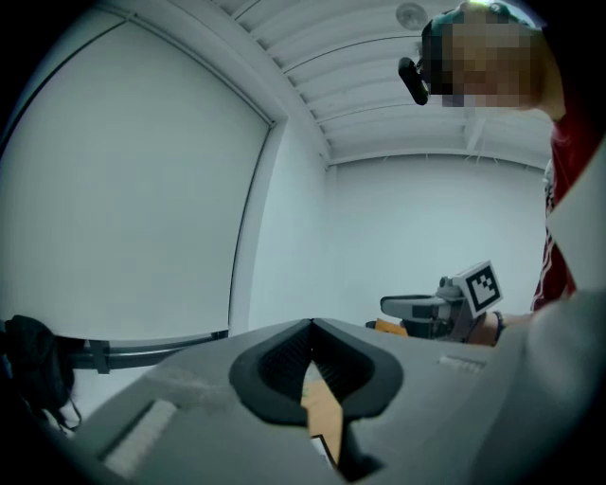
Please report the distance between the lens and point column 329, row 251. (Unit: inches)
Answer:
70.0 in.
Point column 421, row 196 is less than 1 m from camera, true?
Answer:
No.
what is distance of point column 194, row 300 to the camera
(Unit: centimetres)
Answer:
73.5 cm.
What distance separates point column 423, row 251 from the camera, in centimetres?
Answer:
127.6 cm.
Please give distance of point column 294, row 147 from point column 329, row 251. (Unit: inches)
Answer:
49.0 in.
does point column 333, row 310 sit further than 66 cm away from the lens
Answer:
Yes.
